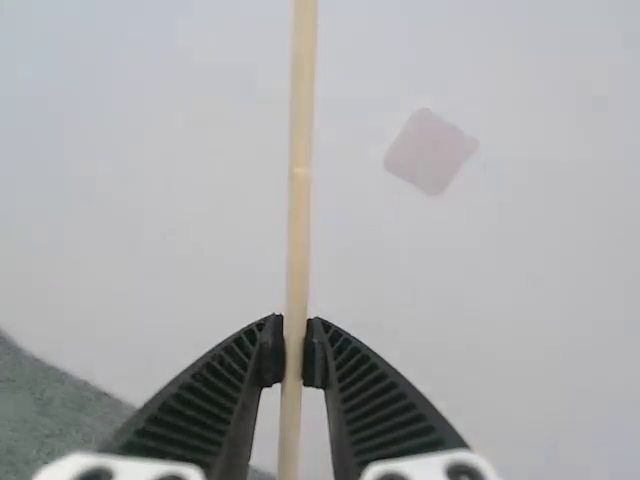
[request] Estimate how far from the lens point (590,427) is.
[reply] 40.3 centimetres
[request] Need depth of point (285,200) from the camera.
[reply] 38.1 centimetres
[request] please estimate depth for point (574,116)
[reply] 33.4 centimetres
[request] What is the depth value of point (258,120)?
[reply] 36.7 centimetres
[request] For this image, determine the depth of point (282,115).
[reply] 36.3 centimetres
